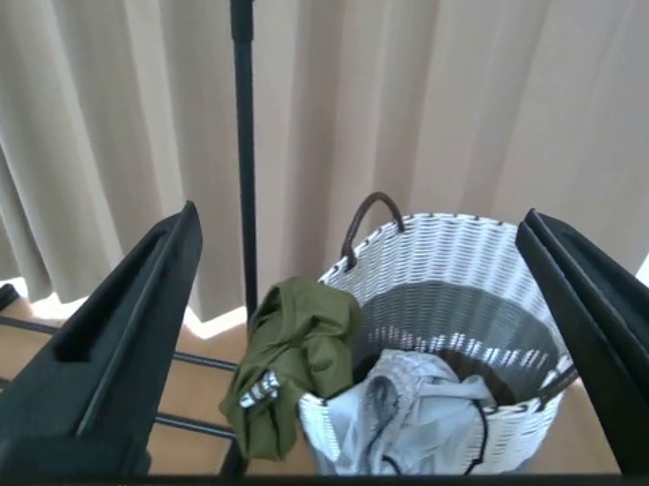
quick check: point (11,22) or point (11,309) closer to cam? Point (11,22)
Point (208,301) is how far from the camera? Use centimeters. 106.8 centimetres
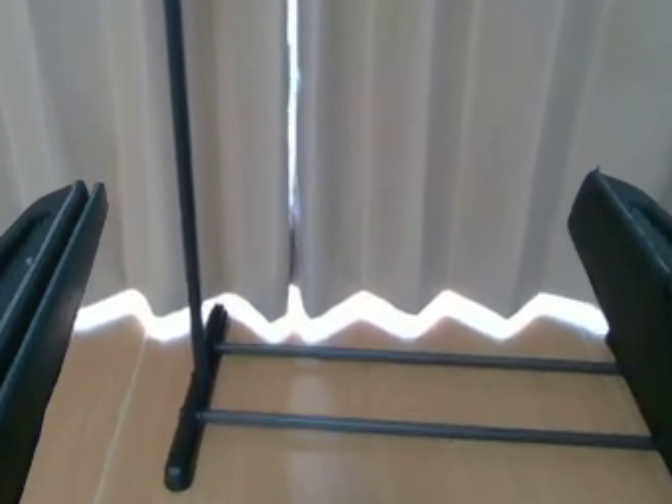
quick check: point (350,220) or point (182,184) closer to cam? Point (182,184)
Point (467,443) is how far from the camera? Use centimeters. 102.8 centimetres
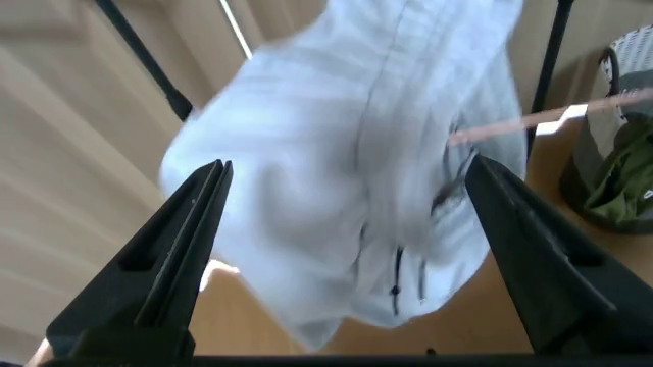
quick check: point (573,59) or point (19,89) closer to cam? Point (19,89)
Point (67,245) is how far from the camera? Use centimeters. 100.7 centimetres
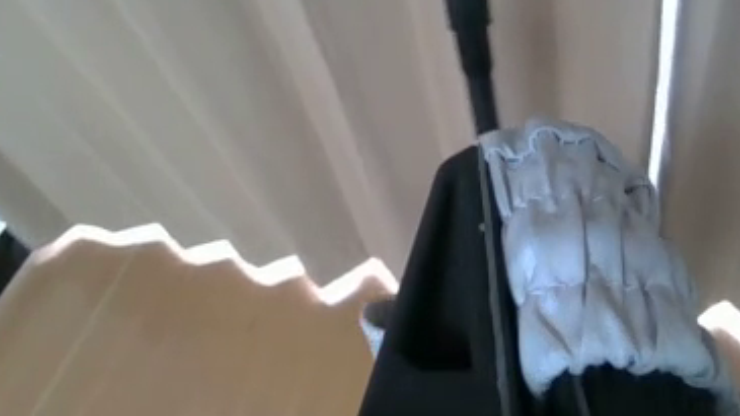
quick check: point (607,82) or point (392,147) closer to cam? Point (607,82)
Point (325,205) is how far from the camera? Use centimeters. 116.3 centimetres
